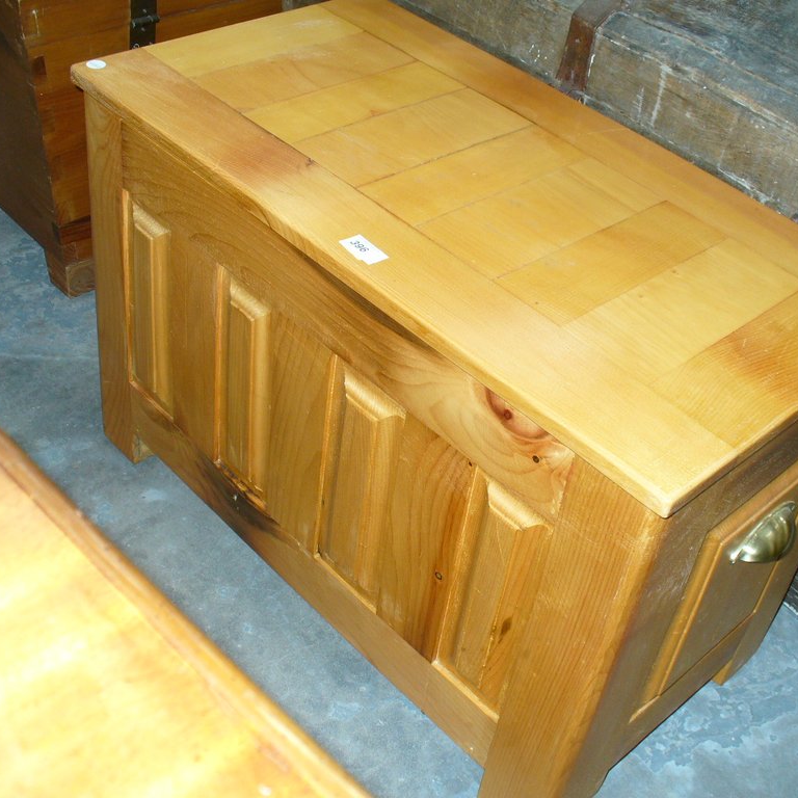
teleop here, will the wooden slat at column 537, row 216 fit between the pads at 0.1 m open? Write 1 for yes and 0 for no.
1
